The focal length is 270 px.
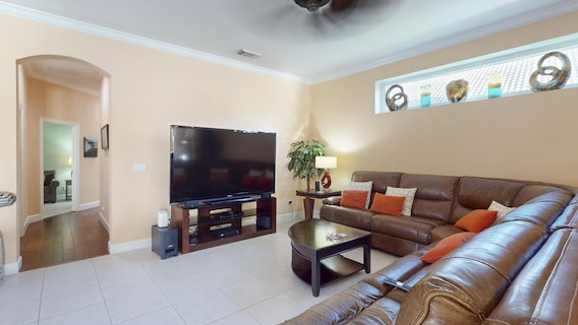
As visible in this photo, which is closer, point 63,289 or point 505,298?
point 505,298

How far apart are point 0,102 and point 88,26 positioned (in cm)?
126

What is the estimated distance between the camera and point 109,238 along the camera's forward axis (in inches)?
150

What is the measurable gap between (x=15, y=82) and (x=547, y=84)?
5982mm

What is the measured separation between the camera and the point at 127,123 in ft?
11.5

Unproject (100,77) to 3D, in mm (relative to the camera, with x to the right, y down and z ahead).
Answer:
(-3391, -1528, 4671)

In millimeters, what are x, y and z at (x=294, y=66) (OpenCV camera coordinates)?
(90, -1733, 4826)

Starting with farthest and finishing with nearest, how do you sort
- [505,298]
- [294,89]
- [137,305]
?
1. [294,89]
2. [137,305]
3. [505,298]

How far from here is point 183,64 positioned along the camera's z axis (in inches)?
156

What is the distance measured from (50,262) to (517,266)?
4315 mm

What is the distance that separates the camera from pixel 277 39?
359 cm

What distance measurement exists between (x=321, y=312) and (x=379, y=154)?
144 inches

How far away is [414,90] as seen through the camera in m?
4.36

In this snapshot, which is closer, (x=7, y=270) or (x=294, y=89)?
(x=7, y=270)

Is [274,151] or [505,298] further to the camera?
[274,151]

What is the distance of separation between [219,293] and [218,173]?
5.76ft

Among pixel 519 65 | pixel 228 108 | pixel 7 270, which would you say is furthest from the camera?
pixel 228 108

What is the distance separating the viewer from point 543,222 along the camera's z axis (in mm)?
1403

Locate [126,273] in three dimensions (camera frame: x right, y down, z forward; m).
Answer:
(-1.78, 1.22, 2.92)

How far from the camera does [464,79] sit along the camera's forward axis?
3.86 m

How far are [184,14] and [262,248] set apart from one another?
3.06 metres

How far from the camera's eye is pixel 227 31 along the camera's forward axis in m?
3.40

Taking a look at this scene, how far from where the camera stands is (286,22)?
3.09 meters
